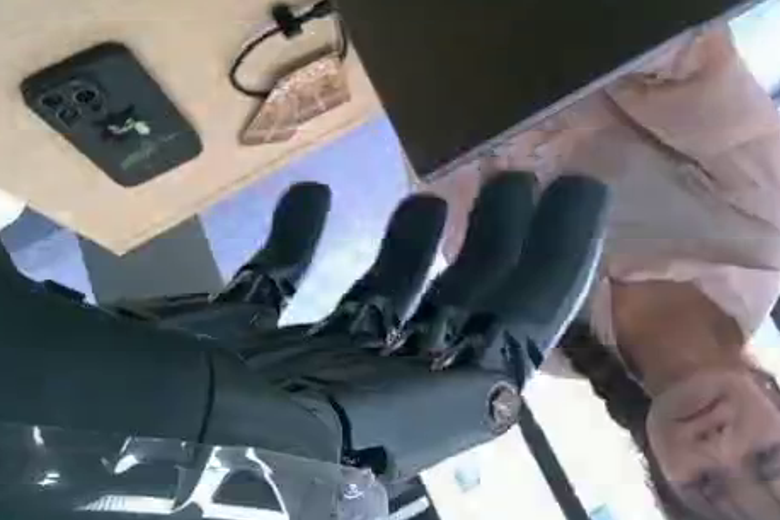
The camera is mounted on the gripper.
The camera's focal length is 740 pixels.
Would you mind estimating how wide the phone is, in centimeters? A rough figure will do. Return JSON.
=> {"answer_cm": 8}
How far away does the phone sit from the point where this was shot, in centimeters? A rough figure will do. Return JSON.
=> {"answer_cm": 52}
